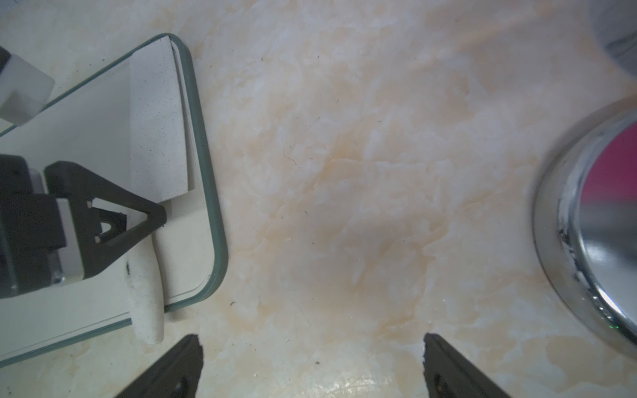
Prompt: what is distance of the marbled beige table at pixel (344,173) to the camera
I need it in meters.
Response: 0.185 m

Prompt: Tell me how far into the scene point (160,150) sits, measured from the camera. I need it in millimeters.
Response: 224 mm

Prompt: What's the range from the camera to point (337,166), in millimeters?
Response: 187 mm

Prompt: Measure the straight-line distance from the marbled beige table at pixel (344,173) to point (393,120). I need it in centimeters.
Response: 5.6 cm

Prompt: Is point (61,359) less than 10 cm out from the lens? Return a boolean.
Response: false

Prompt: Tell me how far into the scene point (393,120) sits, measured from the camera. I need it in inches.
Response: 7.1 in

